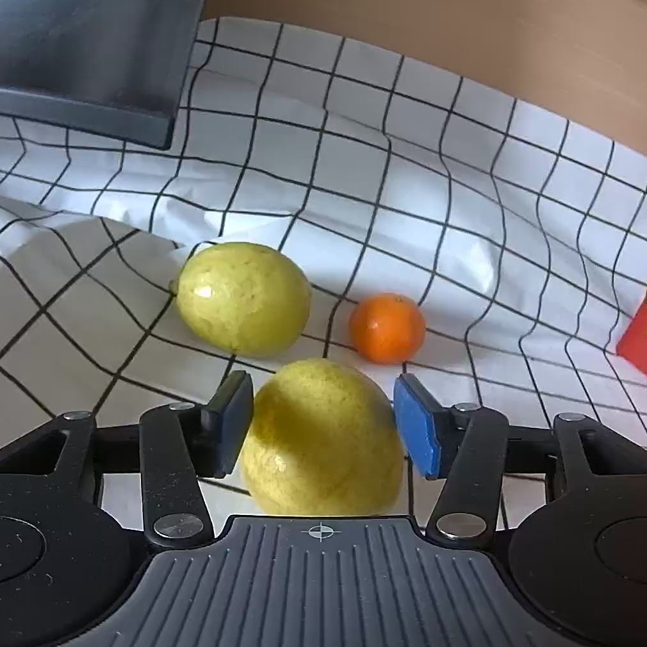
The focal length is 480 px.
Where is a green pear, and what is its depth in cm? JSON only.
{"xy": [245, 297], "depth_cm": 21.9}
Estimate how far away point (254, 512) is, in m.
0.17
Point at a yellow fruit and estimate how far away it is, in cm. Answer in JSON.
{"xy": [323, 451], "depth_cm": 13.5}
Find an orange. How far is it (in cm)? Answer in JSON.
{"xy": [387, 323], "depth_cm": 25.8}
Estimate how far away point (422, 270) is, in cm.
30.2
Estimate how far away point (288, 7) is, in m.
0.32
